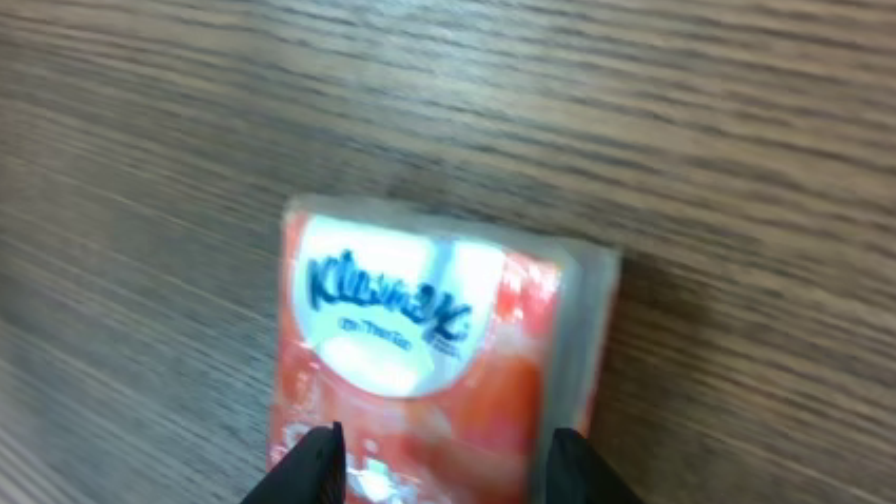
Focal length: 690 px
(1) Determine the axial distance between the fingertips and the Kleenex tissue pack at pixel [435, 327]. In metres, please. Tell me briefly.
Solution: About 0.011 meters.
(2) What's the planar correction from the current tool axis to the Kleenex tissue pack at pixel [435, 327] (metres)? Answer in a sentence.
Solution: Move 0.001 meters to the left and 0.014 meters up to align with the Kleenex tissue pack at pixel [435, 327].
